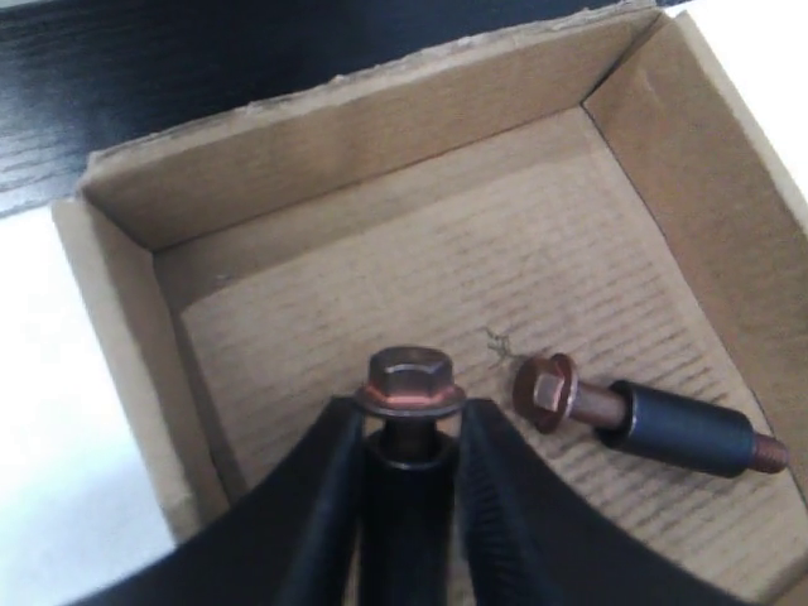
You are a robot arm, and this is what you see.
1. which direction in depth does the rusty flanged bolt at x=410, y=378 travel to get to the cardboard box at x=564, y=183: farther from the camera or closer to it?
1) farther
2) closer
1
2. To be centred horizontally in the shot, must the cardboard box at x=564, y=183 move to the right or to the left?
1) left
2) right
1
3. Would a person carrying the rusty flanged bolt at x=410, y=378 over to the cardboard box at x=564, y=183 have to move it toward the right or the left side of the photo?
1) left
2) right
2
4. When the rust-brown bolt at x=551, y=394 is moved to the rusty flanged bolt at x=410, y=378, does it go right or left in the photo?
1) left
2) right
1
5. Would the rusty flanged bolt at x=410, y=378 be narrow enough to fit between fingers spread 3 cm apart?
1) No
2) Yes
2
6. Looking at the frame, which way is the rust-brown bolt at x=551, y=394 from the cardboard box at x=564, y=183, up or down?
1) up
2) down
2
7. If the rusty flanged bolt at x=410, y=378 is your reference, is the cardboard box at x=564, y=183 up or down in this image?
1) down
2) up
2
